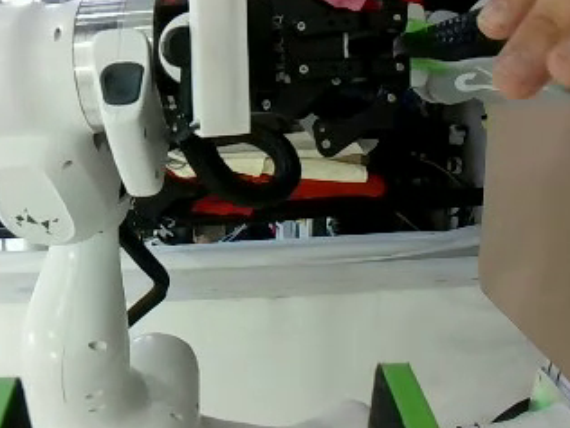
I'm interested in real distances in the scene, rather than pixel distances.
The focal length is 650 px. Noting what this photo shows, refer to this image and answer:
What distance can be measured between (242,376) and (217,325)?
7.33 inches

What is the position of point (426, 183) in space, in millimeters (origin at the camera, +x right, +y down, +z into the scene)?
(496, -104, 2254)

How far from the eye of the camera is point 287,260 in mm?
2171

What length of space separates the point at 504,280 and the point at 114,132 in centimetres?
69.7

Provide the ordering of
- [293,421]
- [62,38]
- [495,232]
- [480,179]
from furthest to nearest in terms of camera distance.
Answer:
[480,179] > [293,421] > [495,232] > [62,38]

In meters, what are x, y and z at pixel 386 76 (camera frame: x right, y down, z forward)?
(0.061, -0.079, 0.375)

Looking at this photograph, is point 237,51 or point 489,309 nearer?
point 237,51

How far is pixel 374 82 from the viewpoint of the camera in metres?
0.38

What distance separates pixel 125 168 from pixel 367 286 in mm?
1676

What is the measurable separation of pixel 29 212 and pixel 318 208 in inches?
67.95

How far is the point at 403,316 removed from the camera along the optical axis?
1.98 m

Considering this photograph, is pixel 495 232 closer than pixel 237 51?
No

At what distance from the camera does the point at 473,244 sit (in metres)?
2.30

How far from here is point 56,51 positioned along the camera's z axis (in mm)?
353

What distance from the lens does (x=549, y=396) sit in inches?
38.31

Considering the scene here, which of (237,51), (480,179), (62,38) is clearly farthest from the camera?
(480,179)

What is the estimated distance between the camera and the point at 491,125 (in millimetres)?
901

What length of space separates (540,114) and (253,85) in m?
0.53

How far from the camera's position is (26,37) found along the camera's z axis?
352mm

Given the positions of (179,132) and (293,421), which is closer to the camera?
(179,132)

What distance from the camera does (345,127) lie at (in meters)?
0.38

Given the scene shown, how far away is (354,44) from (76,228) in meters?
0.21

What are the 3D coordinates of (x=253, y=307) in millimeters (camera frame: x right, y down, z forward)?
(-88, 270, 1871)
